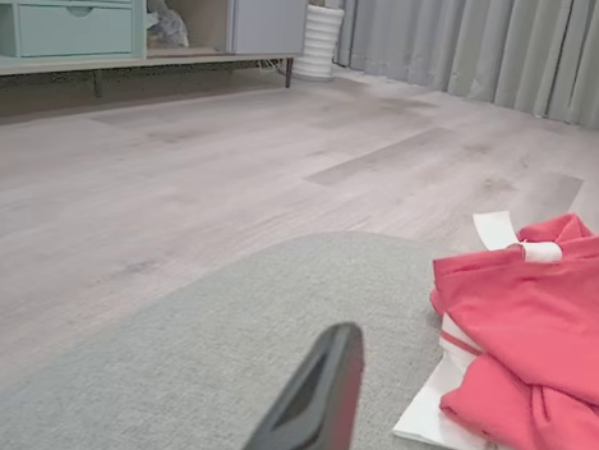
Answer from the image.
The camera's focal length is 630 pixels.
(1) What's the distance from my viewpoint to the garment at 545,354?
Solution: 0.26 m
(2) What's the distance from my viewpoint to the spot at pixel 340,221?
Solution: 1.56 m
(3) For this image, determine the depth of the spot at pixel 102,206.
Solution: 1.53 m
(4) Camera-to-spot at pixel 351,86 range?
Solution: 3.45 m
